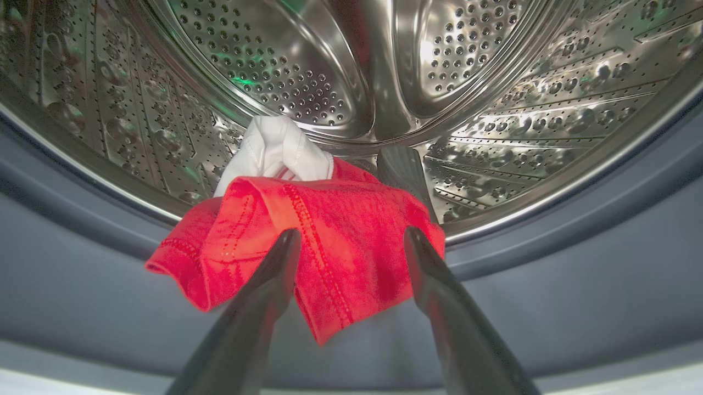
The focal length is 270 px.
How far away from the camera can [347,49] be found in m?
0.34

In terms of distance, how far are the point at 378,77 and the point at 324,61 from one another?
0.246 ft

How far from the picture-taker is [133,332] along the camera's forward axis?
121 millimetres

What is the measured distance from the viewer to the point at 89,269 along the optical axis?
0.13m

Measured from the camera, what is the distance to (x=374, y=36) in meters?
0.33

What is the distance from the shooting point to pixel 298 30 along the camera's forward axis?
1.061ft

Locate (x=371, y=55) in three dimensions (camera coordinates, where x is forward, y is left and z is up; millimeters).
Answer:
(342, -27, 203)

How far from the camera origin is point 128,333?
0.12 meters

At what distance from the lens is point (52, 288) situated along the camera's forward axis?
0.368ft

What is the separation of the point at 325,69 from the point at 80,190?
296mm

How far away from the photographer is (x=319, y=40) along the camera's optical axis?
1.094 feet

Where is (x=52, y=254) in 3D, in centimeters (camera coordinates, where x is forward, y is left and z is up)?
(12.0, 14.1, -2.0)

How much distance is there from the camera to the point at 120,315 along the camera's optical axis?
0.405 ft

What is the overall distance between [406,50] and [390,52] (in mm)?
21

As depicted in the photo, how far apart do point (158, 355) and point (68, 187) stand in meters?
0.11

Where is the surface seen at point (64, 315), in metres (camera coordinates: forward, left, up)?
(0.110, 0.125, -0.045)
